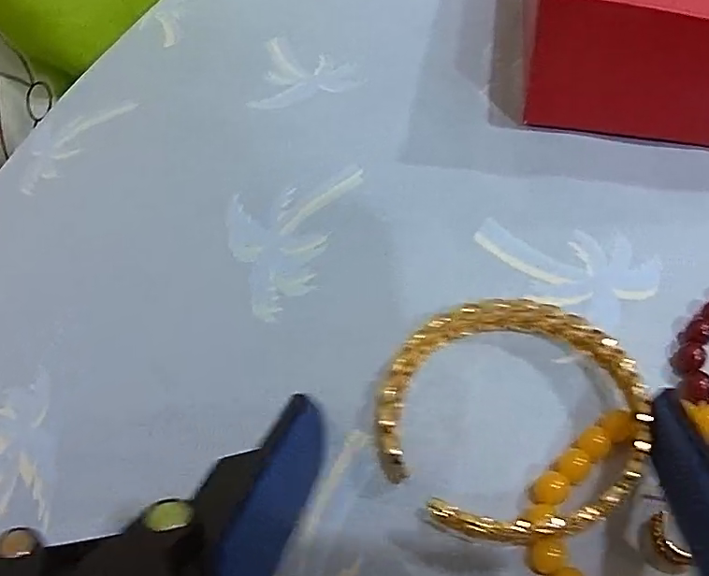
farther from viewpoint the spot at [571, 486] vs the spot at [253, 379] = the spot at [253, 379]
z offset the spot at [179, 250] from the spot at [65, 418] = 27 mm
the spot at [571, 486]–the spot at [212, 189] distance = 132 mm
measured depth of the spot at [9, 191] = 186 mm
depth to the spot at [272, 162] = 179 mm
